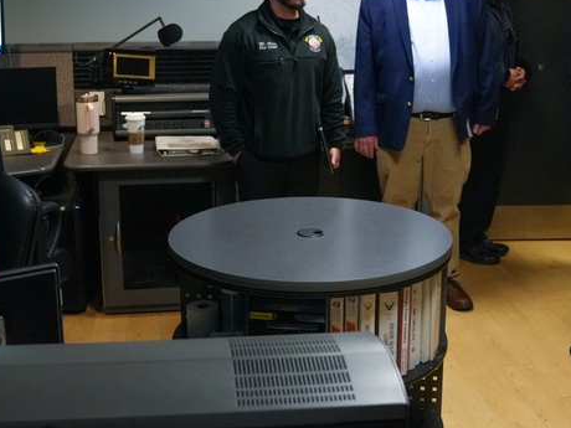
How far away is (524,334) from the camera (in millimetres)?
3783

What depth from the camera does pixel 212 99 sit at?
3786mm

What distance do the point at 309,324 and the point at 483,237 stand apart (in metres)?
2.54

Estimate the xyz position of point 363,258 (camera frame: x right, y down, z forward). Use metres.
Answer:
(0.21, 0.12, 2.48)

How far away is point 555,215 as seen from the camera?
5056 mm

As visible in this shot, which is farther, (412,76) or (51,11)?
(51,11)

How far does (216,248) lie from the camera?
254cm

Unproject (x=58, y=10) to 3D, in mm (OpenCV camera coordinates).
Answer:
(-1196, -1075, 4770)

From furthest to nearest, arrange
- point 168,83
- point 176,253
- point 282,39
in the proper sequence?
point 168,83 > point 282,39 > point 176,253

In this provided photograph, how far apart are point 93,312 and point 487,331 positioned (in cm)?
171

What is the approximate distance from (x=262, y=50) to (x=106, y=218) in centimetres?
98

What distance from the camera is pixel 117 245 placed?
3926mm

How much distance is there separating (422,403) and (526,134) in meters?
2.57

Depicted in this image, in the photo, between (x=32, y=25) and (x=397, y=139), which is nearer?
(x=397, y=139)

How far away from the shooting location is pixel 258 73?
3721 millimetres

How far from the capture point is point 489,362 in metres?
3.51

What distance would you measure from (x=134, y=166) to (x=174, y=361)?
2999mm

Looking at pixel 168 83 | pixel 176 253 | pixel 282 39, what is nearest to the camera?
pixel 176 253

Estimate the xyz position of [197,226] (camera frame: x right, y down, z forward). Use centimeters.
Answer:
(-26, 4, 275)

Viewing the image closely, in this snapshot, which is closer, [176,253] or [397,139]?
[176,253]

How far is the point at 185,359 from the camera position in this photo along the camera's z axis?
854 millimetres

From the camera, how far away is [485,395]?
128 inches

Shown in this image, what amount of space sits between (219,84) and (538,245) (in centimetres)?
217
